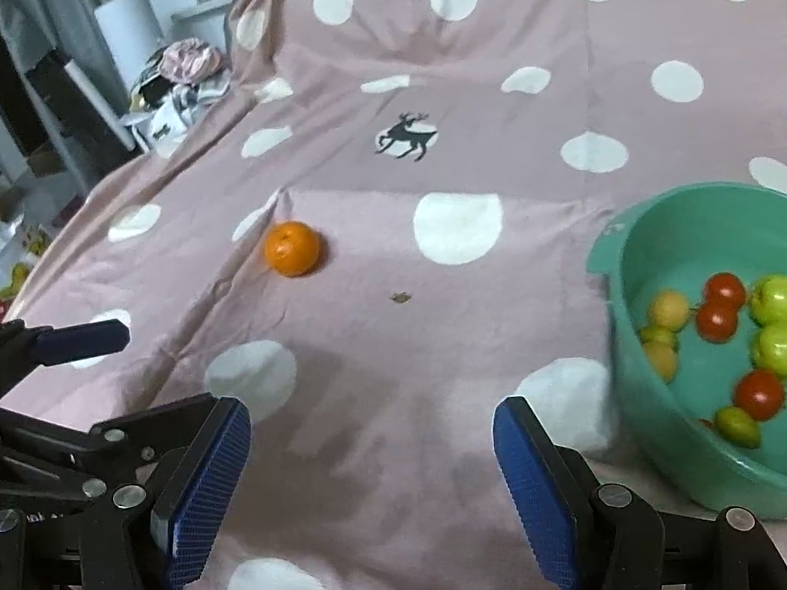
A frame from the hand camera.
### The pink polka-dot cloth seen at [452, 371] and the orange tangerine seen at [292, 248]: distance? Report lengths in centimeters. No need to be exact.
About 16 centimeters.

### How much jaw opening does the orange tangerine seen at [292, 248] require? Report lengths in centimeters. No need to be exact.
That'd be about 4 centimeters.

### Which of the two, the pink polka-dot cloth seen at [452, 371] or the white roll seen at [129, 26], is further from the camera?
The more distant is the white roll.

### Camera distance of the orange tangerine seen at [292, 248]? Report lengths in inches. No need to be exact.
Estimated at 14 inches.

